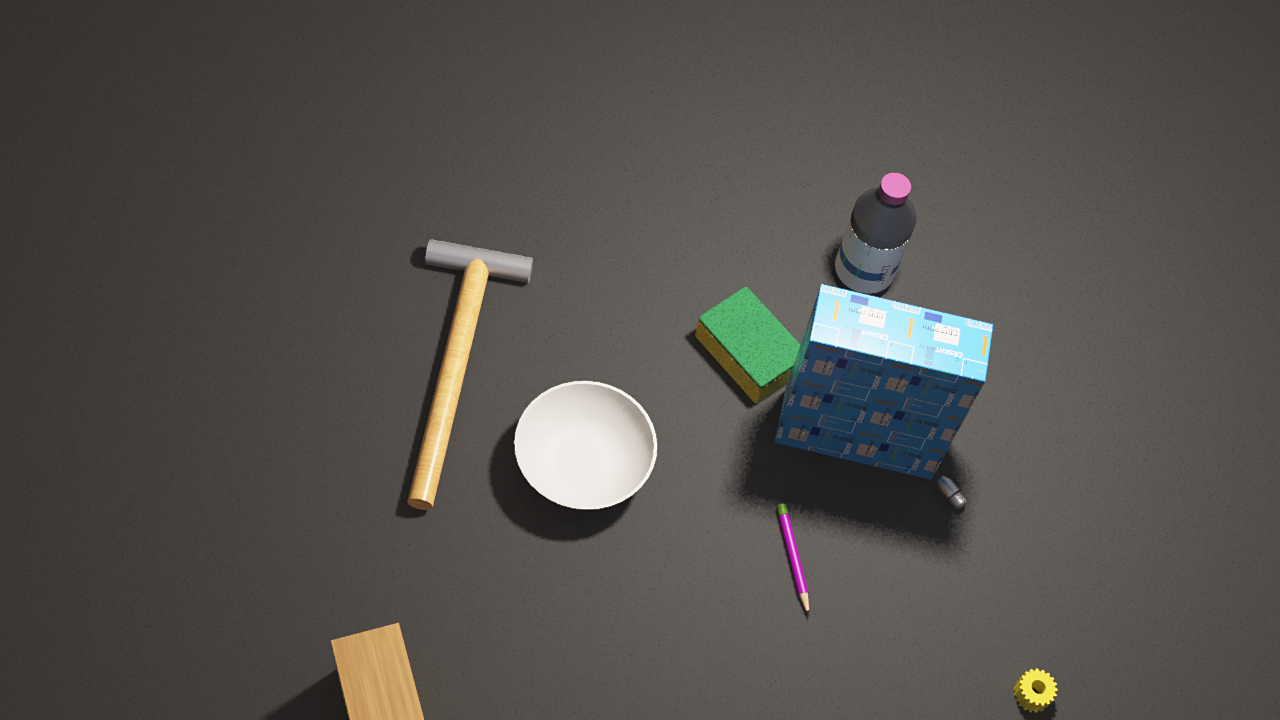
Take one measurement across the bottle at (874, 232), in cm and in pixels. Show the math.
True span ≈ 6.4 cm
Edge pixels: (848, 223), (907, 244)
Apparent span = sqrt((907 - 848)^2 + (244 - 223)^2) = 63 px
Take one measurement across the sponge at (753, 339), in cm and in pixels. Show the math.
True span ≈ 7.5 cm
Edge pixels: (723, 367), (776, 319)
Apparent span = sqrt((776 - 723)^2 + (367 - 319)^2) = 72 px
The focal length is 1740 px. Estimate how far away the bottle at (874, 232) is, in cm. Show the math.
Distance from the camera = focal length * true span / apparent span = 1740 * 6.4 / 63 = 176.8 cm
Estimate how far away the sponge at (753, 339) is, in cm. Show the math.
Distance from the camera = focal length * true span / apparent span = 1740 * 7.5 / 72 = 181.2 cm
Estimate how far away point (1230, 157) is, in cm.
200.8
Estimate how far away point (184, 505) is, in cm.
168.8
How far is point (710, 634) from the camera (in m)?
1.671
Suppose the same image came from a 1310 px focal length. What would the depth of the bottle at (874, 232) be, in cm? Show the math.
Distance from the camera = focal length * true span / apparent span = 1310 * 6.4 / 63 = 133.1 cm
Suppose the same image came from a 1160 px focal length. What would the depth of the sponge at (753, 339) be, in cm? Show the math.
Distance from the camera = focal length * true span / apparent span = 1160 * 7.5 / 72 = 120.8 cm
